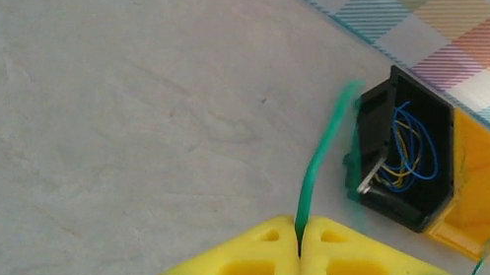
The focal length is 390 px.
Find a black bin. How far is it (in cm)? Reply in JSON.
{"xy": [415, 207], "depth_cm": 48.4}
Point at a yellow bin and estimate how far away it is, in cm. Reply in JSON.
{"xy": [478, 214], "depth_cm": 56.6}
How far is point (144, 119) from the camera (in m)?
0.387
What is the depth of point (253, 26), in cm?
51.9
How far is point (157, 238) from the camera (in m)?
0.349
